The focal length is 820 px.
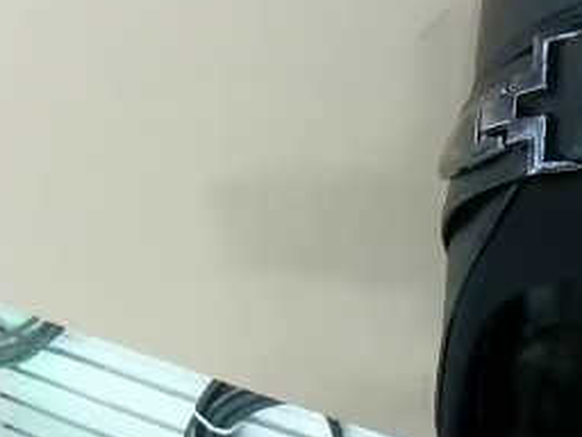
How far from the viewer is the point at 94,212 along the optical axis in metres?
0.262

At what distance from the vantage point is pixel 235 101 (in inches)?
8.92

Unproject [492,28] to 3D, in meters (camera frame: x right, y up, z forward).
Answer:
(0.035, 0.034, 0.141)

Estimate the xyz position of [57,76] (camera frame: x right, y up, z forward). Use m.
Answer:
(-0.072, 0.044, 0.244)

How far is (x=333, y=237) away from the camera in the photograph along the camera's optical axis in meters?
0.234

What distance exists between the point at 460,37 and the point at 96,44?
0.346ft

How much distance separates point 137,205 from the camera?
0.254 m

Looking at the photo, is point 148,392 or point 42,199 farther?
point 148,392

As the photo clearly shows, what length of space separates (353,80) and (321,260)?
0.181 feet

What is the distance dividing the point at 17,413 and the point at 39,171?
1.131 feet

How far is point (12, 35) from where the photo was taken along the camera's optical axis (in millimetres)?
244

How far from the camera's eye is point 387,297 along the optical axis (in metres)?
0.235

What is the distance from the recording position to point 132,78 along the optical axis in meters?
0.236

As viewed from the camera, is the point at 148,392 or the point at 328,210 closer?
the point at 328,210

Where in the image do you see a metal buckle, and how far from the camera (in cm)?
(514,112), 12.5 cm

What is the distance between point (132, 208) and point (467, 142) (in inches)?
5.60

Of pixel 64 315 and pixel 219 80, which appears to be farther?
pixel 64 315

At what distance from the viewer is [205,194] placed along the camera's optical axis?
0.798 ft
